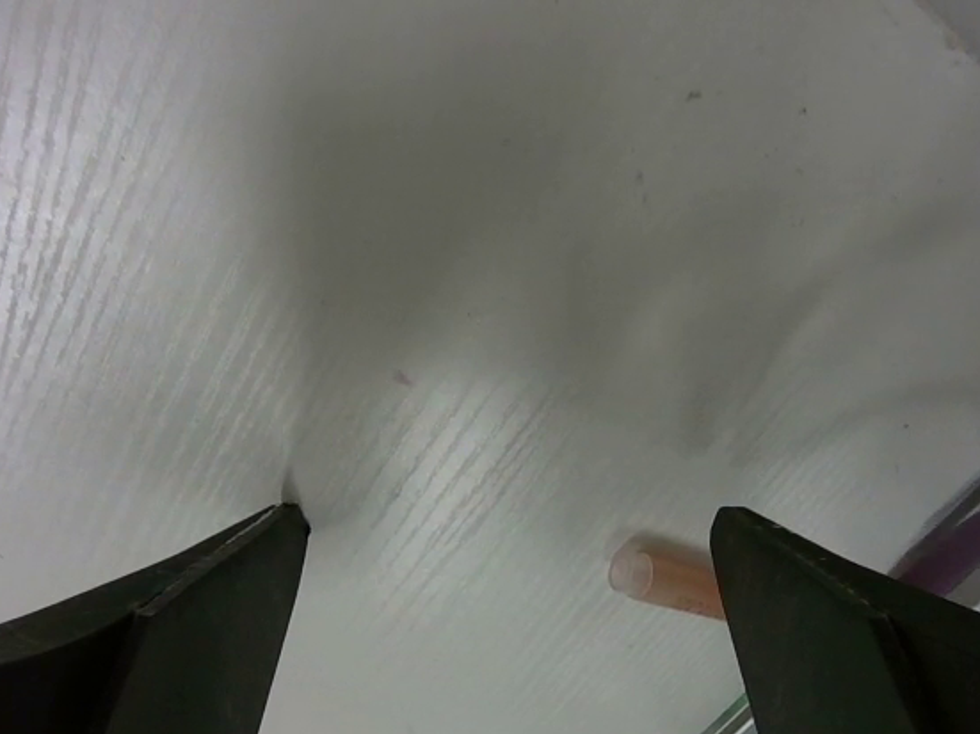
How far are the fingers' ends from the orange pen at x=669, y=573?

4.7 cm

